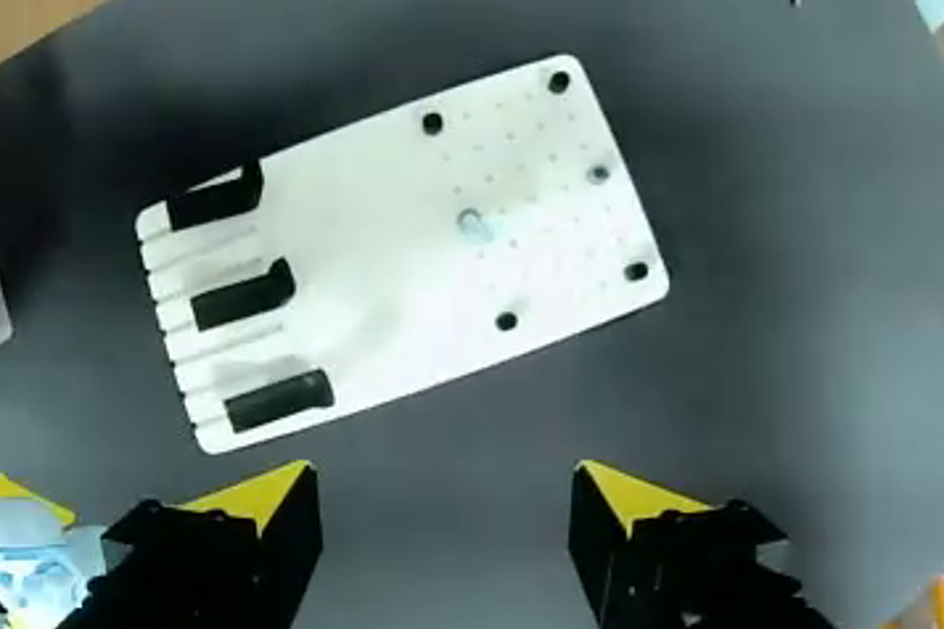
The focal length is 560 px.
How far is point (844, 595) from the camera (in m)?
0.304
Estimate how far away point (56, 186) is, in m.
0.326
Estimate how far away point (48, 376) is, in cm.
31.4
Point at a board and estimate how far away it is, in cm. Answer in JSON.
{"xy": [403, 252], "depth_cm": 31.5}
